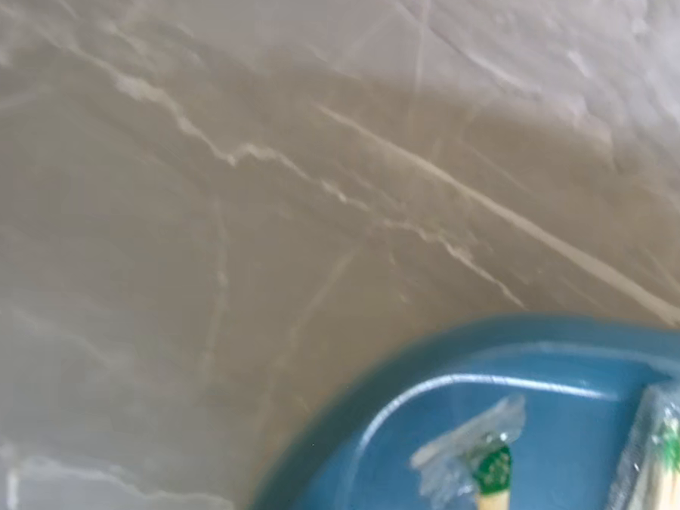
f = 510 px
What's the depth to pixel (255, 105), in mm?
Roughly 145 millimetres
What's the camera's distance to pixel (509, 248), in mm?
Roughly 140 millimetres
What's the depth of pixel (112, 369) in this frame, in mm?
Roughly 140 millimetres
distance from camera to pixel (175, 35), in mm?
Roughly 146 millimetres
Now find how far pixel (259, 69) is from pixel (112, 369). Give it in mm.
Roughly 79 millimetres
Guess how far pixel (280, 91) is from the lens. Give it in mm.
Roughly 145 millimetres
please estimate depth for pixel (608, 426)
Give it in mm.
Roughly 131 millimetres
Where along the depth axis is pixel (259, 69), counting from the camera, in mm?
Roughly 145 millimetres
